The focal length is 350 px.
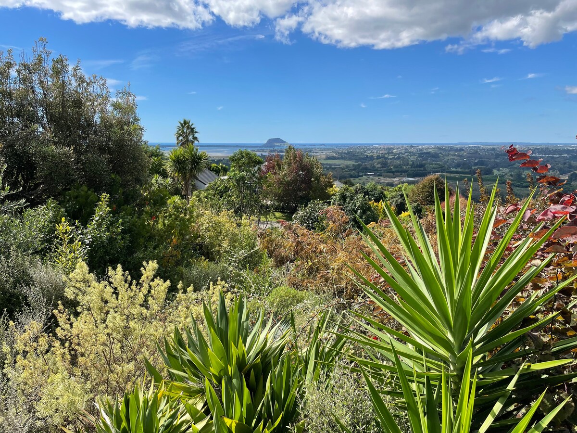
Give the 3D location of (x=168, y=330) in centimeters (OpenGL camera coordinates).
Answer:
(-118, -112, -345)

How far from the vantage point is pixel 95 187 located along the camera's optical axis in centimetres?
839

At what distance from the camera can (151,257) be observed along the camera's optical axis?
7023mm

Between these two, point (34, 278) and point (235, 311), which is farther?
point (34, 278)

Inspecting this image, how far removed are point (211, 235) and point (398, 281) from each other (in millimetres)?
7667

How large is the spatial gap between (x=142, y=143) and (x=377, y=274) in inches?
335

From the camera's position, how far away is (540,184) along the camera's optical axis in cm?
259

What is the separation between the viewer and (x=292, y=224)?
9164 millimetres

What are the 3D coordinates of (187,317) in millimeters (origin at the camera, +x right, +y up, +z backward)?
(-1030, -1030, -3568)

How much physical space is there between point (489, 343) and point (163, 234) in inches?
292

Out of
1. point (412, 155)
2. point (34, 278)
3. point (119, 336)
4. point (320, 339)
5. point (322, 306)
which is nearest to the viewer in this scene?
point (320, 339)

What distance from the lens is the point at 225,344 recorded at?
104 inches

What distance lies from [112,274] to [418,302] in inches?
132

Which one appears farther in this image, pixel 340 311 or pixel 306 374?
pixel 340 311

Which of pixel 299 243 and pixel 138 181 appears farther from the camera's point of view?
pixel 138 181

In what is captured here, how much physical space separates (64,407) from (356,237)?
5.09 meters

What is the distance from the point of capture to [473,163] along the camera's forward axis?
41.0ft

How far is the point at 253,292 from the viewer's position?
19.9 feet

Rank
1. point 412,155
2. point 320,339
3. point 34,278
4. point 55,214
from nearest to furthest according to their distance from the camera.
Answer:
point 320,339
point 34,278
point 55,214
point 412,155

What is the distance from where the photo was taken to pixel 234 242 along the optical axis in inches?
352

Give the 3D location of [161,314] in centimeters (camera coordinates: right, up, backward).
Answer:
(-143, -110, -394)

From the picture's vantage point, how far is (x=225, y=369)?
241cm

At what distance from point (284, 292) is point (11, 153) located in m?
6.64
